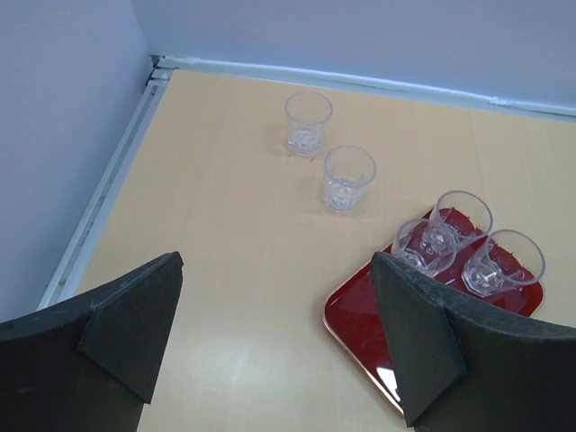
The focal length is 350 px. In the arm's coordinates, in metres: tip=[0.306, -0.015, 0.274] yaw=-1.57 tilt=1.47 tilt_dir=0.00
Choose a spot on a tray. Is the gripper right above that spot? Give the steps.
Tray: at (351, 310)
Where the gripper would land: (271, 371)
Offset right in the image ≈ 0.089 m
Offset up in the image ≈ 0.065 m
Image right, in the arm's axes = (cos(yaw), sin(yaw)) = (cos(-1.57), sin(-1.57)) = (0.001, -1.000)
Image up, in the arm's axes = (-sin(yaw), cos(yaw)) = (1.000, 0.001)
Move = offset right · image right + offset up · image up = 0.089 · (0.001, -1.000) + 0.065 · (1.000, 0.001) = (0.065, -0.089) m
Goal = tip + move = (0.306, -0.015) + (0.065, -0.089) = (0.371, -0.104) m
Length of the move = √(0.065² + (-0.089)²) = 0.110 m
Lined up (within 0.02 m)? 0.110 ≥ 0.02, so no
